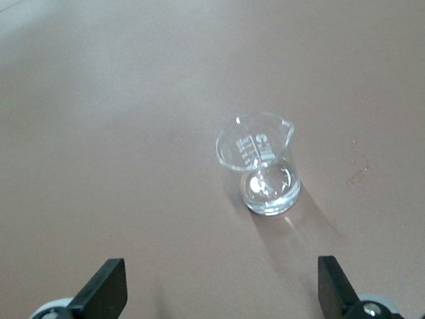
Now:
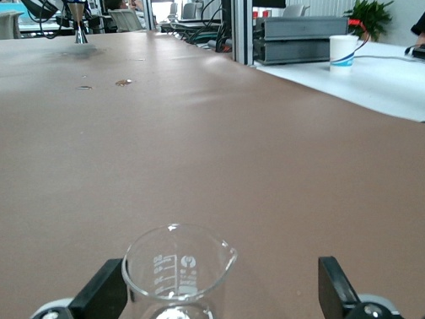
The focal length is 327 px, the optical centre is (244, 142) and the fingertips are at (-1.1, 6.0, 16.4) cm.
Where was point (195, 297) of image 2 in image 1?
[273, 160]
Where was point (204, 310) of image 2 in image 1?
[281, 168]
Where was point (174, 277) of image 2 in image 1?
[255, 150]
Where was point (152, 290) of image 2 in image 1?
[242, 163]
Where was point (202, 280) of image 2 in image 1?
[275, 148]
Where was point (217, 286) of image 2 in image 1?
[285, 151]
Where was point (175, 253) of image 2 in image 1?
[250, 135]
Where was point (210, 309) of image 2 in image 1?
[285, 166]
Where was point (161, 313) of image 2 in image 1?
[253, 175]
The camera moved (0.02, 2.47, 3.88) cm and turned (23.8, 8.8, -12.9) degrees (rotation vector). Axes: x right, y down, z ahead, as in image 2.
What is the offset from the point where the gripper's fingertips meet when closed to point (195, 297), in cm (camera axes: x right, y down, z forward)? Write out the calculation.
In image 1: (273, 160)
Lens distortion: small, but the parallax is too slight for a reliable depth
Depth: about 16.6 cm
Right of the camera = (x - centre x) * depth / focal length = (195 - 244) * 16.6 / 327 = -2.5 cm
Down from the camera = (y - centre y) * depth / focal length = (297 - 142) * 16.6 / 327 = 7.9 cm
From the fingertips = (right, down, depth) - fingertips = (-2.5, 7.9, 16.6) - (-1.1, 6.0, 16.4) = (-1.4, 1.9, 0.2) cm
Would the fingertips close on that exact spot? no
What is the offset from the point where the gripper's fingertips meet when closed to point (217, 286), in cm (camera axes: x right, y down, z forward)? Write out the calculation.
In image 1: (285, 151)
Lens distortion: small, but the parallax is too slight for a reliable depth
Depth: about 17.5 cm
Right of the camera = (x - centre x) * depth / focal length = (217 - 244) * 17.5 / 327 = -1.4 cm
Down from the camera = (y - centre y) * depth / focal length = (286 - 142) * 17.5 / 327 = 7.7 cm
From the fingertips = (right, down, depth) - fingertips = (-1.4, 7.7, 17.5) - (-1.1, 6.0, 16.4) = (-0.3, 1.7, 1.1) cm
Would the fingertips close on that exact spot? no
